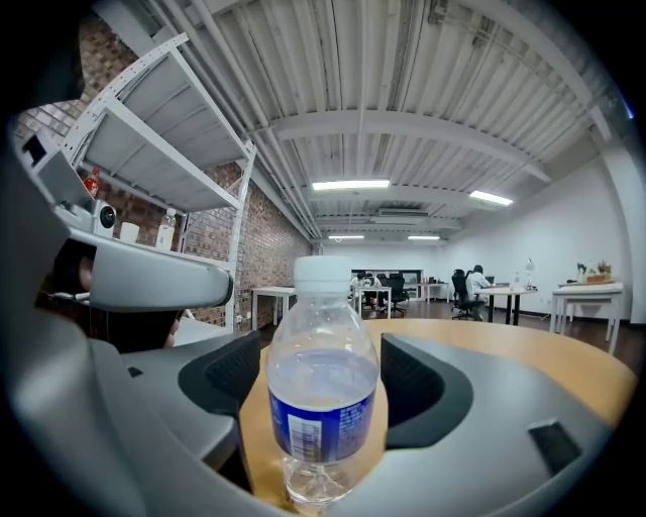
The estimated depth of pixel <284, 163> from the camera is 6.2 ft.
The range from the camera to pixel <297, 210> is 11.0 ft.
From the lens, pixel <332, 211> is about 13.7 ft away.
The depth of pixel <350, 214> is 12.6 ft.
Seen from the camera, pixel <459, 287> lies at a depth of 7.7 ft.
